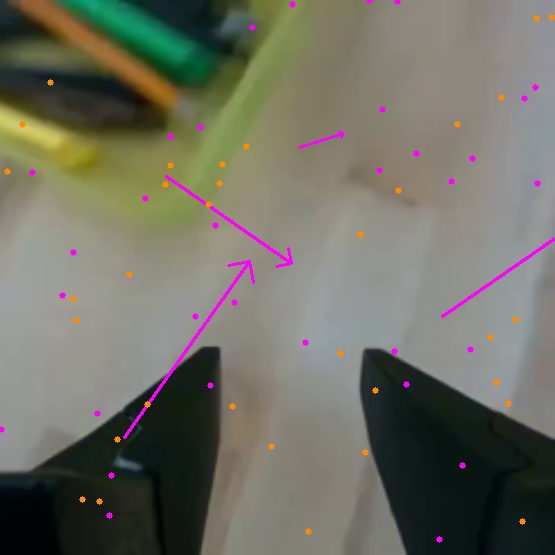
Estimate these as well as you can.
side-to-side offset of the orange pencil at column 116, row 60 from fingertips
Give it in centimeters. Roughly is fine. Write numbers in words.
seven centimetres to the left

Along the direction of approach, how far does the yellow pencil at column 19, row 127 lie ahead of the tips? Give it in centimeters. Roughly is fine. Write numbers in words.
fourteen centimetres

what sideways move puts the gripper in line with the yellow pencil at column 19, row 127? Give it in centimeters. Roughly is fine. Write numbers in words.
eleven centimetres to the left

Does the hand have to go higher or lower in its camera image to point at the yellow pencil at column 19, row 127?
up

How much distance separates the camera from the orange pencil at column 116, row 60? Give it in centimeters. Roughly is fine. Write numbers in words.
twenty-two centimetres

